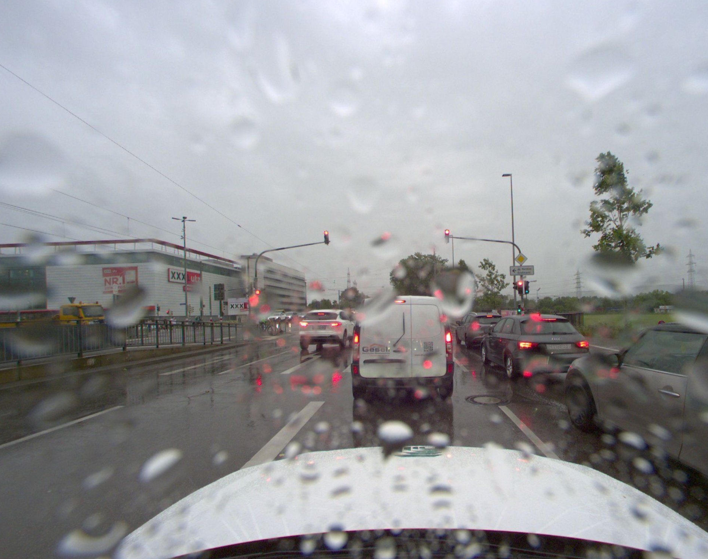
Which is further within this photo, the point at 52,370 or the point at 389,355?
the point at 52,370

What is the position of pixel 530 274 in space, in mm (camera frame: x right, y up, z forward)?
(11352, 370, 21635)

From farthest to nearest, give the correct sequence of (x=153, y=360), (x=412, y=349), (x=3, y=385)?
1. (x=153, y=360)
2. (x=3, y=385)
3. (x=412, y=349)

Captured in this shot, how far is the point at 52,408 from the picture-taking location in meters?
9.48

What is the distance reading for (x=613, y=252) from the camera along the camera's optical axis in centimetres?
1502

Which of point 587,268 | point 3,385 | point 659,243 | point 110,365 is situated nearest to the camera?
point 3,385

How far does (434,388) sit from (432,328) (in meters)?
0.97

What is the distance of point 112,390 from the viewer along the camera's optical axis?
11.4m

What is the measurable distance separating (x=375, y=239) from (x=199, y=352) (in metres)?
10.9

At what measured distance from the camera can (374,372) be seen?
5.76 meters

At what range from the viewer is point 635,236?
14554mm

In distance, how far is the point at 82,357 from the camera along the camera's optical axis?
10.3 metres

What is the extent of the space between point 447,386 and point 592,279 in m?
19.3

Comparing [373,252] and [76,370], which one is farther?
[76,370]

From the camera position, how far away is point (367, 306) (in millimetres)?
6021

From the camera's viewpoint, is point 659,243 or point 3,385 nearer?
point 3,385

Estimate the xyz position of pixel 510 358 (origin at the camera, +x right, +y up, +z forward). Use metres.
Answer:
(3.24, -1.58, 6.87)

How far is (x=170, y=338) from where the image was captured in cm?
1390

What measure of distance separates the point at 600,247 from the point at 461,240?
8227 millimetres

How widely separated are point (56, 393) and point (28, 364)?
2.79 ft

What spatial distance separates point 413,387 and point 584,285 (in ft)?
64.1

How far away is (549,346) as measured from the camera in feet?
22.1

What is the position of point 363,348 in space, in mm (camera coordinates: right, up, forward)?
(203, -1119, 5892)
